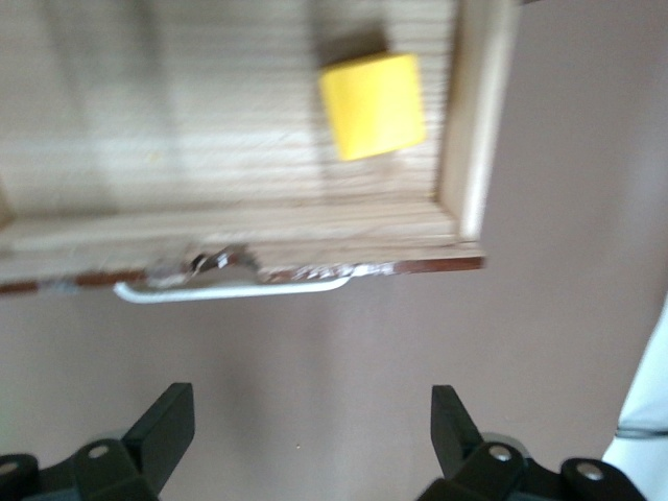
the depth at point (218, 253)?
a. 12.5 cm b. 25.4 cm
b
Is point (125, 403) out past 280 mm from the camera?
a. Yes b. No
a
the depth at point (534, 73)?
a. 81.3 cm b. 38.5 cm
b
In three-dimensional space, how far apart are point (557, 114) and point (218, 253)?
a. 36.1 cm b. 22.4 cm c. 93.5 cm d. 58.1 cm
a
